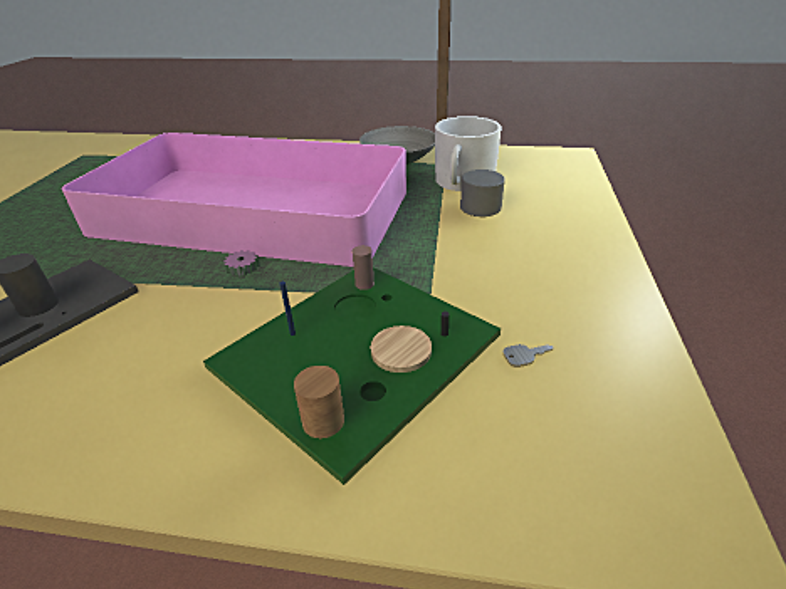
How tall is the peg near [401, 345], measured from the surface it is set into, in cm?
0.6 cm.

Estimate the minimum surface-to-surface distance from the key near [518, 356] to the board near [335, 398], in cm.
1.4 cm.

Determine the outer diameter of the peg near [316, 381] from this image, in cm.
3.2 cm.

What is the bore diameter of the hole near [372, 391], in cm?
2.2 cm.

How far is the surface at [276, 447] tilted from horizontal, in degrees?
0 degrees.

